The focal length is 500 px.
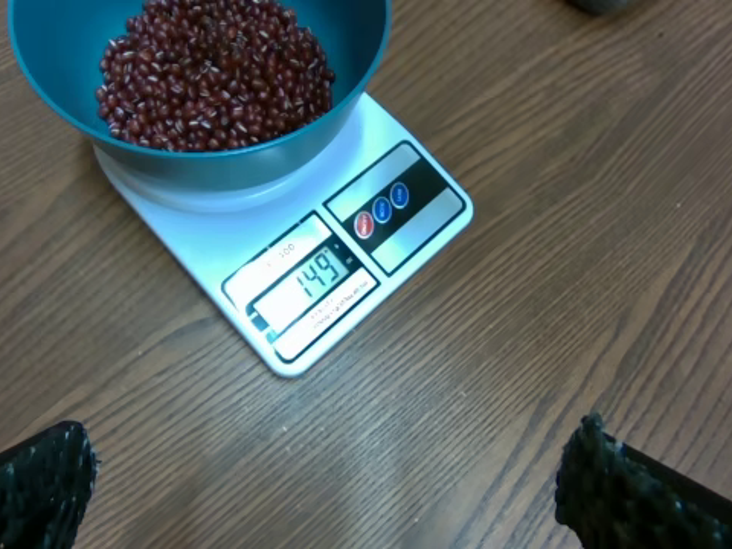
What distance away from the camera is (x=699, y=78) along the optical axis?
374mm

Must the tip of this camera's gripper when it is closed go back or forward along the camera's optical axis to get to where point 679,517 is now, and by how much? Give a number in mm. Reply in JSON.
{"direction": "back", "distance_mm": 25}

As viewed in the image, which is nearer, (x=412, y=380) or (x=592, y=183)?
(x=412, y=380)

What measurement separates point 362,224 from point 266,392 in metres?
0.11

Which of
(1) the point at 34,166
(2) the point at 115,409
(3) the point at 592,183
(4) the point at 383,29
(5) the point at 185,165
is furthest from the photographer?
(3) the point at 592,183

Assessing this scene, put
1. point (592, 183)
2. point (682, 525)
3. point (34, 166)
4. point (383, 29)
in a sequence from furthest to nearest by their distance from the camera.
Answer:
point (592, 183) → point (34, 166) → point (383, 29) → point (682, 525)

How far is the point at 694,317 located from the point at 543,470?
0.14 metres

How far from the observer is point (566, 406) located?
278 mm

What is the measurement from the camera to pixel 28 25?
0.21 metres

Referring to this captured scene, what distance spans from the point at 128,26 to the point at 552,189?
0.27 metres

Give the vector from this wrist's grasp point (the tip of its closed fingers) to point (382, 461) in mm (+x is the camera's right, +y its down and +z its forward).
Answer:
(14, 62, 161)

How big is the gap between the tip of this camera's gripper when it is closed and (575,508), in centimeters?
4.9

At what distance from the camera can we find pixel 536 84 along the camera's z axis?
354mm

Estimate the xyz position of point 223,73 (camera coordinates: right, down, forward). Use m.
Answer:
(-0.075, -0.105, 0.255)

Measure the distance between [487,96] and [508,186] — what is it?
0.232ft

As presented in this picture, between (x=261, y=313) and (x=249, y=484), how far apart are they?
86mm

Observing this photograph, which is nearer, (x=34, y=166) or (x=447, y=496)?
(x=447, y=496)

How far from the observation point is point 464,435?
10.46 inches

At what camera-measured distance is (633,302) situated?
1.000 ft

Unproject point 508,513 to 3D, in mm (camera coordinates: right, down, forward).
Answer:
(72, 122, 255)

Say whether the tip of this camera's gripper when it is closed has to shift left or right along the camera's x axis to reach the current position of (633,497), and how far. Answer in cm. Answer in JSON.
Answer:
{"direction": "right", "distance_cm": 4.8}

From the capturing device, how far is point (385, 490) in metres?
0.25

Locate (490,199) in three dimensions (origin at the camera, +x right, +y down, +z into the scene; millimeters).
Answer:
(78, -48, 317)

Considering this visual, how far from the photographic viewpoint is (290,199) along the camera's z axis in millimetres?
275

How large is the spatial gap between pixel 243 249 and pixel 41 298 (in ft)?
0.38

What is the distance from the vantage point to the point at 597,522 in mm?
89

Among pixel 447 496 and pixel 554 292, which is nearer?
pixel 447 496
